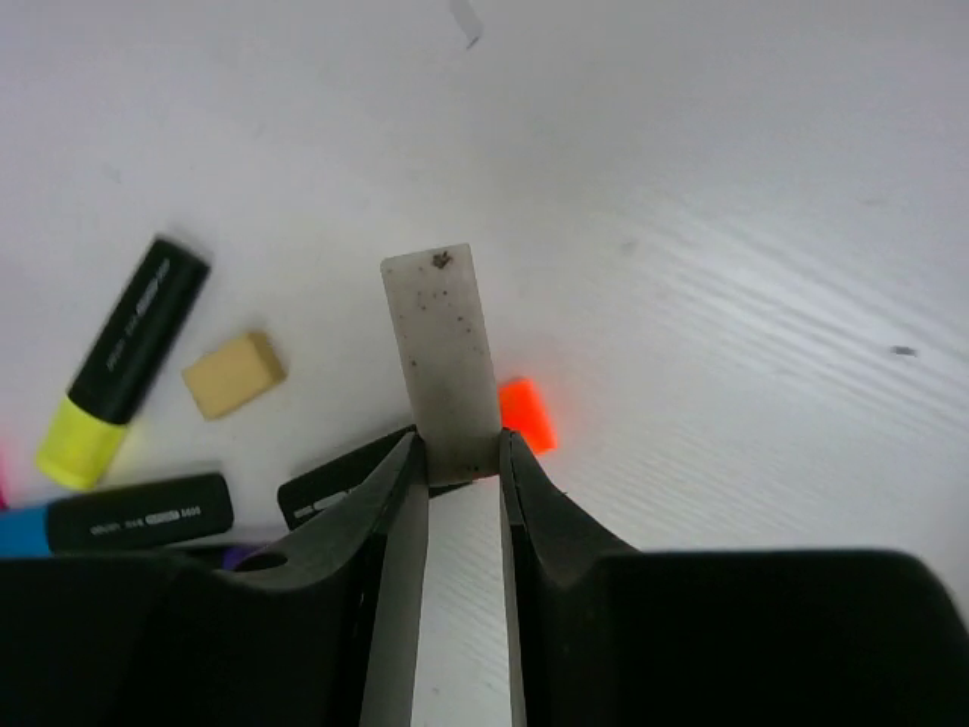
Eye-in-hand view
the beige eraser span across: 2 cm
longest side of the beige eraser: 3 cm
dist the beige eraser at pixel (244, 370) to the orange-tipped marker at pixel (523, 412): 11 cm
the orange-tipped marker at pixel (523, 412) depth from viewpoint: 20 cm
